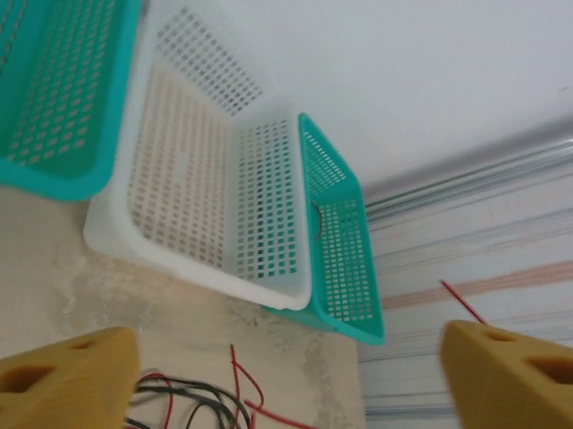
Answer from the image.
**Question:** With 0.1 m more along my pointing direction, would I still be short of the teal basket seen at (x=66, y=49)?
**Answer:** Yep

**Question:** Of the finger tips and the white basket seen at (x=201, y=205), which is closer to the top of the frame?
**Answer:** The white basket seen at (x=201, y=205)

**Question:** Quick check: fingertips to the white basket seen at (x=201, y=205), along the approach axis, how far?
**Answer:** 33.4 cm

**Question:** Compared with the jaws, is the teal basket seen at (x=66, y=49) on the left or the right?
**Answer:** Left

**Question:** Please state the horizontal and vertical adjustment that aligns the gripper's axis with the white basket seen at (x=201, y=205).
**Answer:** 10.7 cm to the left, 11.5 cm down

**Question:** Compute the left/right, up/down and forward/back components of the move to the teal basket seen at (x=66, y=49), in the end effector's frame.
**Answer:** 18.7 cm to the left, 6.8 cm up, 25.4 cm forward

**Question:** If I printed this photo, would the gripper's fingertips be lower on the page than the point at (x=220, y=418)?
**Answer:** Nope

